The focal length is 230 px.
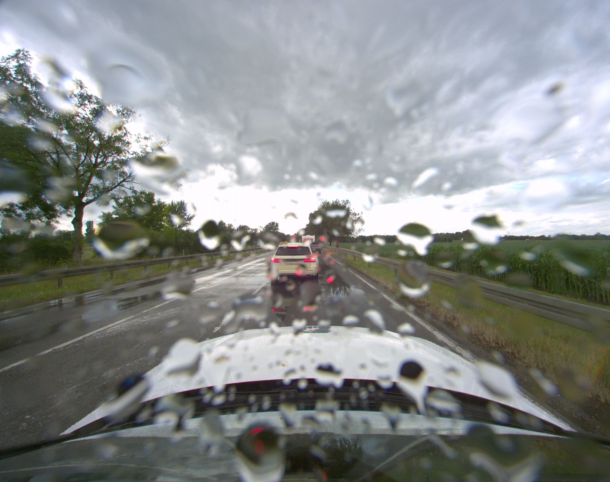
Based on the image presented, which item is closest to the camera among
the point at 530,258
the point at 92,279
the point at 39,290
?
the point at 39,290

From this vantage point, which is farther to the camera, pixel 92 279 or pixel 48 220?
pixel 48 220

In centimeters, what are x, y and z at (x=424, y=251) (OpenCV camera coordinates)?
(1091, 114, 2155)

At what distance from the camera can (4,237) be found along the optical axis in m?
19.9

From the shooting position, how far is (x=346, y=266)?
13.4 metres

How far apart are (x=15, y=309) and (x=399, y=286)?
1036 centimetres

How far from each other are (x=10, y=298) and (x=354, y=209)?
4906 centimetres

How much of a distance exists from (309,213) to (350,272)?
61.1 meters

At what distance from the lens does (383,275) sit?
29.7 ft

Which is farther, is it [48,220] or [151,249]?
[151,249]

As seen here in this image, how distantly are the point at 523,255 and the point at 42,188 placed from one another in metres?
31.4

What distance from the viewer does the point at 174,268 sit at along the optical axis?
14.0 m

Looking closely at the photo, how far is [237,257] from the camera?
23137 millimetres

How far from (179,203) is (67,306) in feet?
159

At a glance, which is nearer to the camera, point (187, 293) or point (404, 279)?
point (187, 293)

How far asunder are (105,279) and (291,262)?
865cm

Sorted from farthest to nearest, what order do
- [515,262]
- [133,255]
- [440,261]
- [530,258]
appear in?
[133,255], [440,261], [515,262], [530,258]

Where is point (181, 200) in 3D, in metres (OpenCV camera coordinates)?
(-28.45, -8.63, 50.65)

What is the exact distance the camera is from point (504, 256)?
12676 mm

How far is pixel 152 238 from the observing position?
37.9m

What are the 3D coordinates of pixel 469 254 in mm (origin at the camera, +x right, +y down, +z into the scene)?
(10809, 982, 15409)

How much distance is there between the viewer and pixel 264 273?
7933mm

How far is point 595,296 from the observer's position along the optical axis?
930 cm
